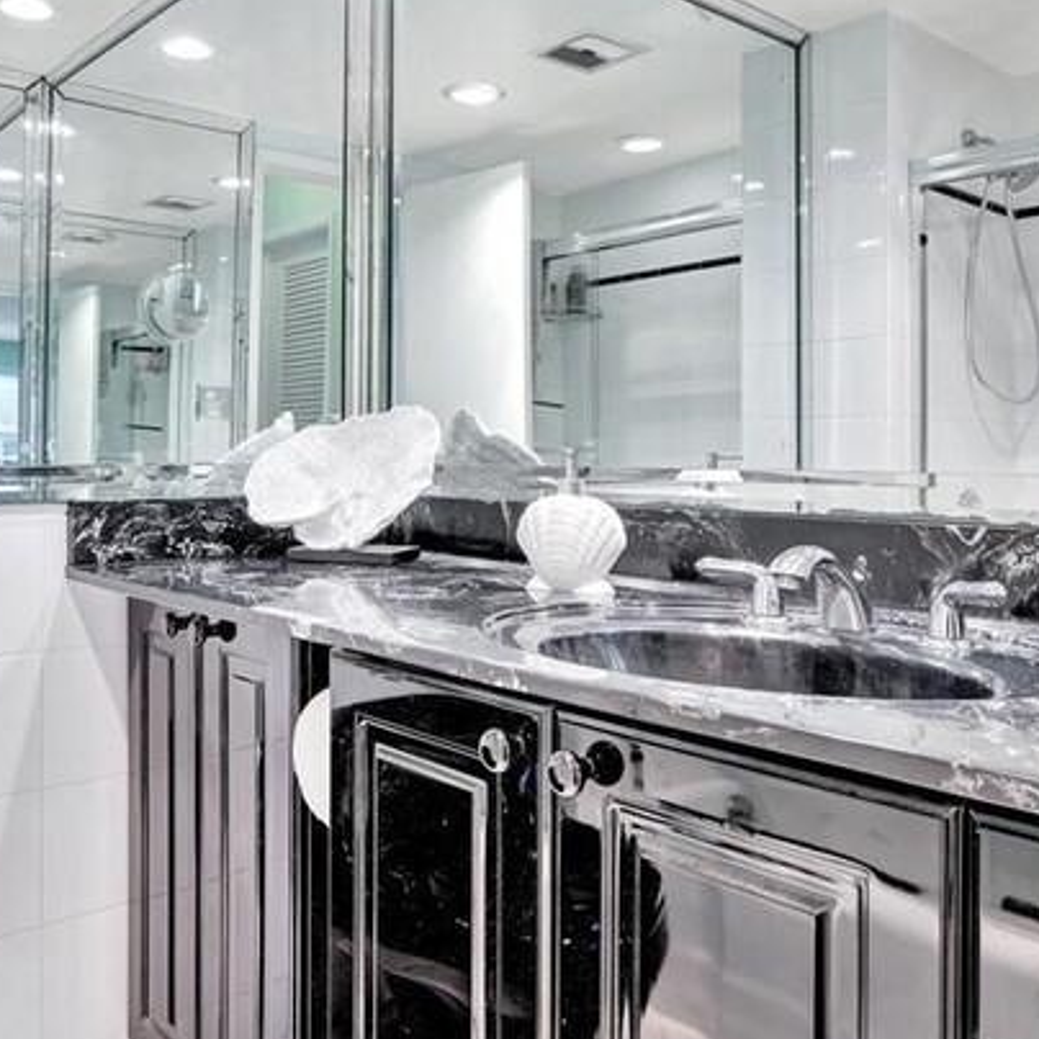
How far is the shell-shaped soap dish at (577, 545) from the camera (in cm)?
150.8
